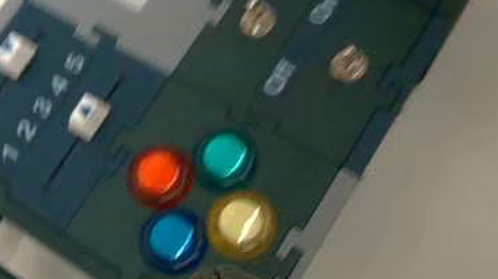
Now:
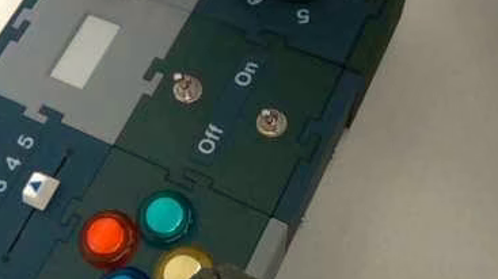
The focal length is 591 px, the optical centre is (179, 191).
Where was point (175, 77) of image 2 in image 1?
[245, 6]
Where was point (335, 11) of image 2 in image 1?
out of view
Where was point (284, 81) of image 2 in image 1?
[366, 21]
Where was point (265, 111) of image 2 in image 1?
[342, 52]
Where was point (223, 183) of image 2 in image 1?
[290, 126]
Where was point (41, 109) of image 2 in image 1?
[93, 29]
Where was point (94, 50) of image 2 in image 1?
out of view
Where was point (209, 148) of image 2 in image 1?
[278, 87]
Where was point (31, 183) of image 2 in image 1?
[79, 109]
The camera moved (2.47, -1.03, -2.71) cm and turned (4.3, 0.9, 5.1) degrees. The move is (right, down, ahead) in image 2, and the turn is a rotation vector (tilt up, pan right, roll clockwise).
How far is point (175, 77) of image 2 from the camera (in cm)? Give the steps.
Same point in image 1: (245, 6)
Lens distortion: small
With the camera's turn undone = (245, 6) rotated by (-4.3, -0.9, -5.1) degrees = (220, 49)
Disparity in x = 220 - 175 = 45 px
Pixels from centre = 220 - 179 = 41 px
Depth = (focal length * move right - pixels from centre * move ahead) / disparity = (591 * 2.47 - 41 * (-2.71)) / 45 = (1459.77 - (-111.11)) / 45 = 1570.88 / 45 = 34.9 cm
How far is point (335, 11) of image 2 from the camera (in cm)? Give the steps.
Same point in image 1: out of view, so can't triangulate
Estimated depth ≈ 35.1 cm
